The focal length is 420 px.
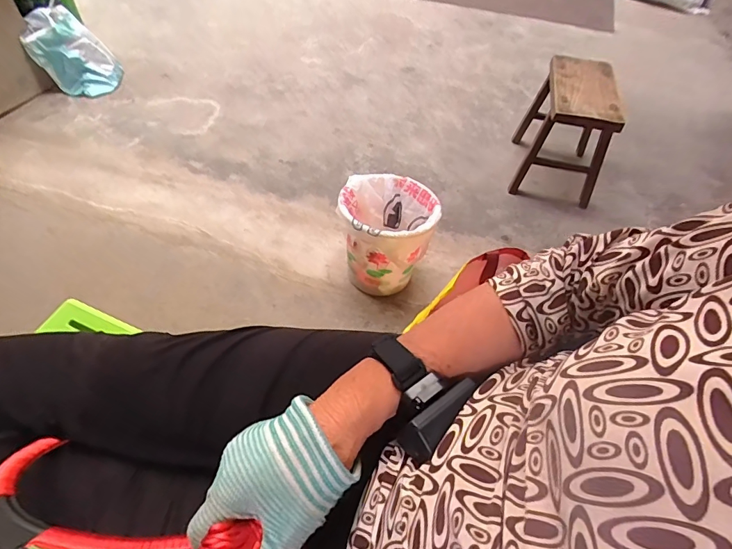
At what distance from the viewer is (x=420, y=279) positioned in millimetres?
1097

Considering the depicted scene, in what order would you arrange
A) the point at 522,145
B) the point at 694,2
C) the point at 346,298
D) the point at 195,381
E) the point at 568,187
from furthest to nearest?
1. the point at 694,2
2. the point at 522,145
3. the point at 568,187
4. the point at 346,298
5. the point at 195,381

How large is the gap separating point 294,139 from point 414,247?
0.767 m

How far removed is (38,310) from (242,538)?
1009mm

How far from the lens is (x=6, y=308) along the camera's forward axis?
0.984 metres

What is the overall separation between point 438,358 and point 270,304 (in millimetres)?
734

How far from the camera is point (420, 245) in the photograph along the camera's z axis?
3.038 ft

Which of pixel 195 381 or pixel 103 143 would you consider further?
pixel 103 143

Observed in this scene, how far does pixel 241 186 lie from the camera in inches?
51.42

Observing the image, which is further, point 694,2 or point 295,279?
point 694,2

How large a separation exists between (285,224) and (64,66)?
3.710 ft

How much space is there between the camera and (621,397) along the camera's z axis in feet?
0.648

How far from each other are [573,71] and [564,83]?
0.198 ft

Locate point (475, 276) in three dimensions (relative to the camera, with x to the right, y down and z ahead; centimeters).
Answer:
(20.5, 0.5, 78.9)

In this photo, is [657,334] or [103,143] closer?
[657,334]

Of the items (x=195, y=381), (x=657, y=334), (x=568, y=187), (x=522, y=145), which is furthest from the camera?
(x=522, y=145)

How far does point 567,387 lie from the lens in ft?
0.734

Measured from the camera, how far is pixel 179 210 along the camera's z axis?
4.018 feet

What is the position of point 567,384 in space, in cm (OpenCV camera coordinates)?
(10.8, 5.9, 22.5)

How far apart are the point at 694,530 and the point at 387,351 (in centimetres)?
20.5

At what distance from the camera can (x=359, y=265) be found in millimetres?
987

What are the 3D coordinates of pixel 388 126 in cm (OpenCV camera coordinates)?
(7.8, -51.9, 147.6)

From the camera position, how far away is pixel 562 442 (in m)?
0.210
